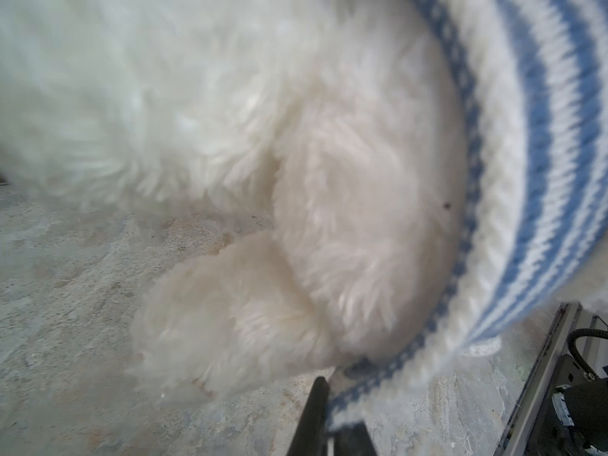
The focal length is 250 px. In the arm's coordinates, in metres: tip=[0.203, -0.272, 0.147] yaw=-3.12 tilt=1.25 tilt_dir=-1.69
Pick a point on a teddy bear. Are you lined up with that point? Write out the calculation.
Teddy bear: at (419, 135)
Spot straight below the gripper: (255, 448)
Gap right in the picture ≈ -0.015 m, after correcting for the viewing angle (in raw pixels, the point is right of the landing spot)
Gap up in the picture ≈ 0.018 m
Picture right, in the arm's axes = (cos(yaw), sin(yaw)) = (cos(-3.12), sin(-3.12)) = (-1.000, -0.022)
Picture up, in the arm's axes = (-sin(yaw), cos(yaw)) = (0.022, -1.000)
Move = gap right × picture right + gap up × picture up = -0.015 × (-1.000, -0.022) + 0.018 × (0.022, -1.000) = (0.015, -0.018) m
New position = tip + move = (0.203, -0.272) + (0.015, -0.018) = (0.218, -0.290) m
Length of the move = √(0.015² + (-0.018)²) = 0.023 m
Lined up (within 0.02 m)? 0.023 ≥ 0.02, so no
